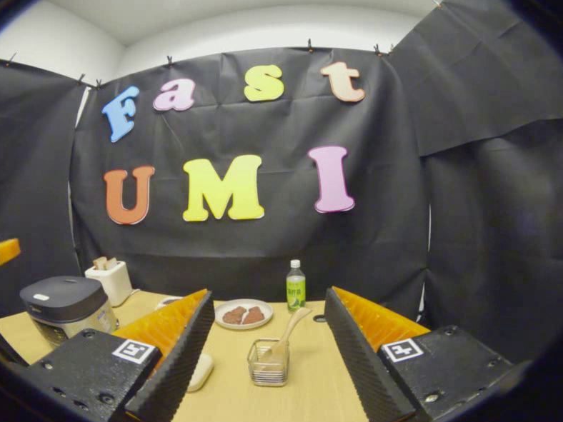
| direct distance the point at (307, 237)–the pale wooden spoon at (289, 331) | 0.56 metres |
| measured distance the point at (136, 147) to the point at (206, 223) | 0.58 metres |
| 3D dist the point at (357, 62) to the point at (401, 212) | 0.92 metres |
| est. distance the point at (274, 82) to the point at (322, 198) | 0.69 metres |
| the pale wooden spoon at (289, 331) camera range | 0.43 metres |
